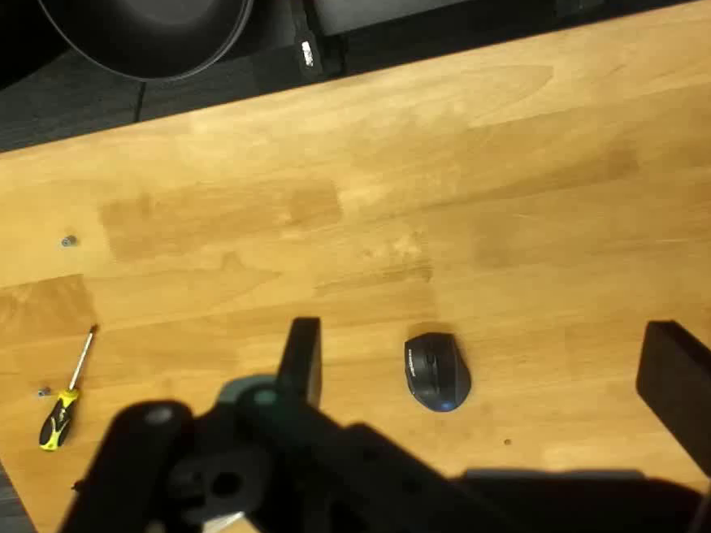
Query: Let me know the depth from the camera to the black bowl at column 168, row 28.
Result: Looks like 27.2 in.
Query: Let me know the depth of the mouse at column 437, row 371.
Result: Looks like 25.9 in.
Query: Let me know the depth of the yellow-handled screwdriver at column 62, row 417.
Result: Looks like 29.9 in.
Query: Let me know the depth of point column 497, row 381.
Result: Looks like 26.9 in.
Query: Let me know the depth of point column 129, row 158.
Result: Looks like 25.3 in.
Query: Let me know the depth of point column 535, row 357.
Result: Looks like 26.2 in.
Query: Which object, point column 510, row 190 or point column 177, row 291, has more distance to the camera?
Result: Point column 177, row 291 is deeper.
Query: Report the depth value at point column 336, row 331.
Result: Roughly 27.1 in from the viewpoint.
